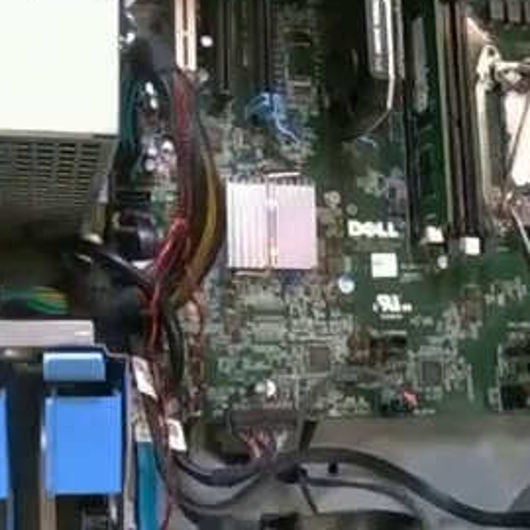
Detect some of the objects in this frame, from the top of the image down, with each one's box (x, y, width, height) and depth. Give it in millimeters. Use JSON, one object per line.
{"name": "silver heatsink", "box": [226, 179, 92, 92], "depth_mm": 367}
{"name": "black cable", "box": [71, 239, 114, 150], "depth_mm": 279}

